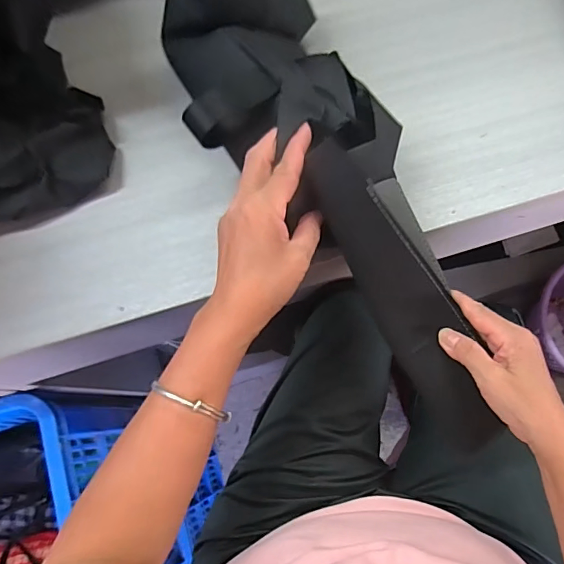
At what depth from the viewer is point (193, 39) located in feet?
1.485

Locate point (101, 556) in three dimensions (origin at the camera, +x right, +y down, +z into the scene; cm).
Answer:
(-11.7, 18.5, 32.5)

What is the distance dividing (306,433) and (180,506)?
15.7 centimetres

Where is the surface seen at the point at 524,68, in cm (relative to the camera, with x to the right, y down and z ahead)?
(27.0, -23.6, 49.6)

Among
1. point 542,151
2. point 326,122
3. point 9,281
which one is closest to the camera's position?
point 326,122

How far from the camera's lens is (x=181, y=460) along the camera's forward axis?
1.163 feet

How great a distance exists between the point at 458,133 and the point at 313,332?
267 mm

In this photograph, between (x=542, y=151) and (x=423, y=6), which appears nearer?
(x=542, y=151)

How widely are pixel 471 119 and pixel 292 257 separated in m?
0.276

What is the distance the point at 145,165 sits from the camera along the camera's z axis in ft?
1.721

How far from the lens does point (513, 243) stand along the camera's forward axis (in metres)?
0.932

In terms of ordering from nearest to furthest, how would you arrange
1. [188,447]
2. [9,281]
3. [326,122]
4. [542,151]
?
[188,447]
[326,122]
[542,151]
[9,281]

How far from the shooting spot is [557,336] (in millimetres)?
1036

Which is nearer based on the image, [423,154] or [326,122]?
[326,122]

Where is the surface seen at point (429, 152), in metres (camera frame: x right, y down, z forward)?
(0.157, -0.135, 0.481)

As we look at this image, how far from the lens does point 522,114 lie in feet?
1.572

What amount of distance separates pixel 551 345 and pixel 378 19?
655 millimetres

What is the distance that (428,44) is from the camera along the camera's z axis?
1.710 feet

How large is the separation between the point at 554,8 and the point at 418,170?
10.07 inches

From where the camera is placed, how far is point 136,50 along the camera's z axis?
575 millimetres

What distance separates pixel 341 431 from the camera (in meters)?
0.480

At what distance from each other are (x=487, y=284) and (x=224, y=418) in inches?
30.06
